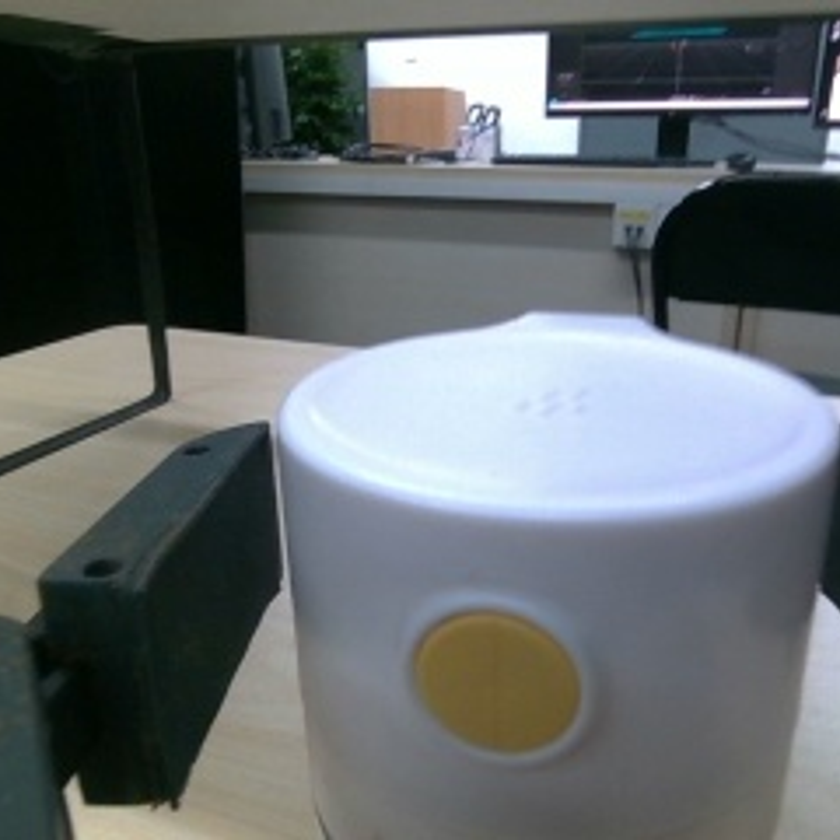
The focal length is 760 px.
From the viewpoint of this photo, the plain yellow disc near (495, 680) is 63 mm away.
